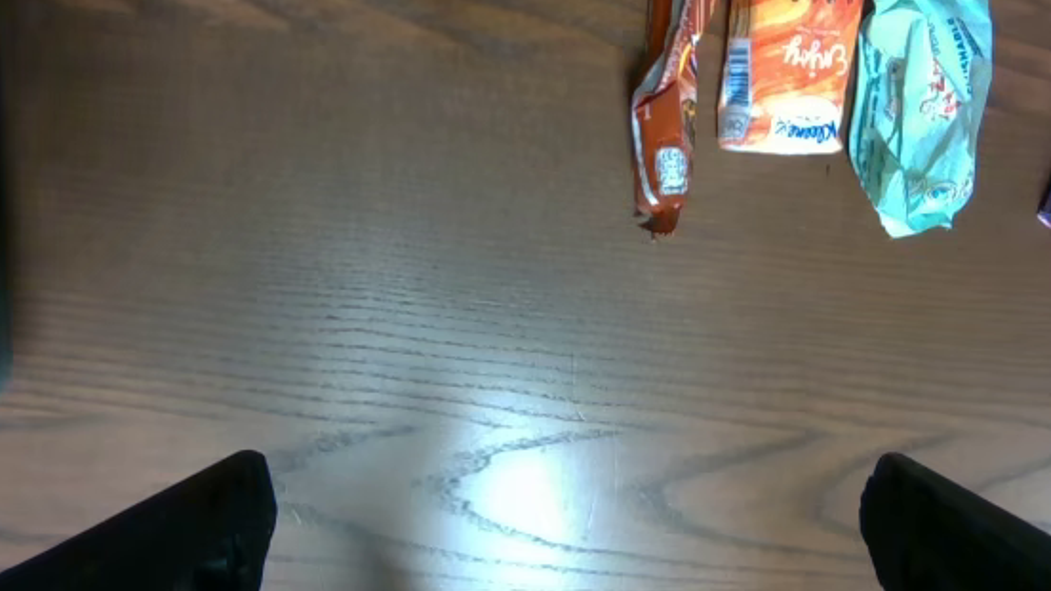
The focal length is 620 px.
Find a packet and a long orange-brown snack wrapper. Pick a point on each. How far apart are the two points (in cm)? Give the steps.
Packet: at (796, 16), depth: about 25.7 cm
Long orange-brown snack wrapper: at (665, 168), depth: about 25.4 cm
Difference across the image: about 8.5 cm
Depth difference = 25.7 - 25.4 = 0.3 cm
Straight-line distance = sqrt(difference across the image^2 + depth difference^2) = sqrt(8.5^2 + 0.3^2) = 8.5 cm
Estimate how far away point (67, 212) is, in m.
0.265
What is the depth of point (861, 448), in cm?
34.8
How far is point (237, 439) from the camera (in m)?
0.298
